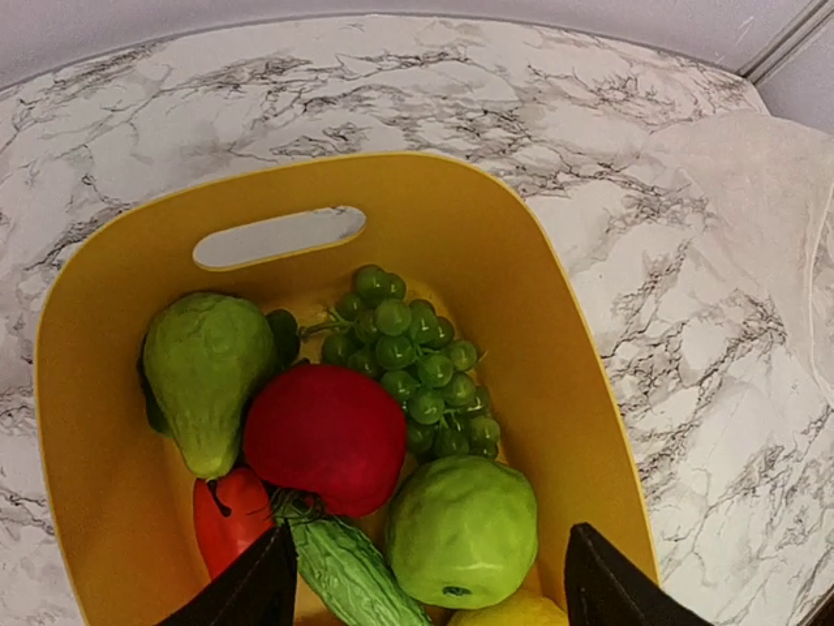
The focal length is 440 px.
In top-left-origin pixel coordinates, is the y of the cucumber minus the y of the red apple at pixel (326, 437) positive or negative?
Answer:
positive
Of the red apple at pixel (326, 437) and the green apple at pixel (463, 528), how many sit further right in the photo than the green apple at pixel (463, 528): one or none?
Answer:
none
